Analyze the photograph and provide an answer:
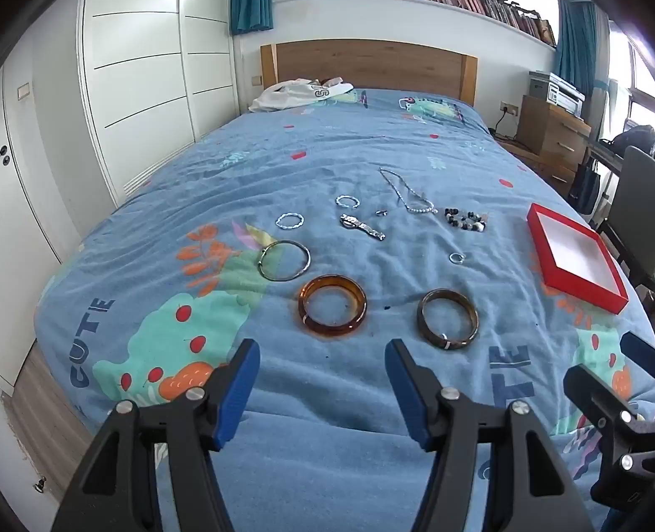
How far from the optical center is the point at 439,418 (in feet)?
0.215

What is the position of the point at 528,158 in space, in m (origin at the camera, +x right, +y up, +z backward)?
(1.399, 0.764, -1.259)

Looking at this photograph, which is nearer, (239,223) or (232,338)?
(232,338)

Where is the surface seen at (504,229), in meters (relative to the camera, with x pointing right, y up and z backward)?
(0.310, 0.067, -0.370)

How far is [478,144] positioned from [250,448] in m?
1.122

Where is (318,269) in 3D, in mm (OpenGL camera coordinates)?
(-11, -5, -317)

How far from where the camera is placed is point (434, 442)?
0.192 ft

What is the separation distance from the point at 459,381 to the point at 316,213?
0.309 meters

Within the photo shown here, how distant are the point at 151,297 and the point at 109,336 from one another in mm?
84

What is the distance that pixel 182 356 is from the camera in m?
0.230

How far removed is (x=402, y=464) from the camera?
15.4cm

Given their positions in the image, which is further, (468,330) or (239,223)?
(239,223)

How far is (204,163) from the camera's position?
626 millimetres

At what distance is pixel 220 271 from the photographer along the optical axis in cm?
31.9

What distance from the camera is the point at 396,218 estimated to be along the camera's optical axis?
38.2 cm

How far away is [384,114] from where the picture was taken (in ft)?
3.520

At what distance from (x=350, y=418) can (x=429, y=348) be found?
0.104 meters

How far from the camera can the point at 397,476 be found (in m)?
0.147

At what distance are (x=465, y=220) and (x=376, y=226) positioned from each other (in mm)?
158

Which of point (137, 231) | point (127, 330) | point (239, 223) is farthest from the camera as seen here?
point (137, 231)

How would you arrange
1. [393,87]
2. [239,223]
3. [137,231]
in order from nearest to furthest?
[239,223] < [137,231] < [393,87]

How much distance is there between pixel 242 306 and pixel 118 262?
0.942 feet

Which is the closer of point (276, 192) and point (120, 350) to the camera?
point (120, 350)
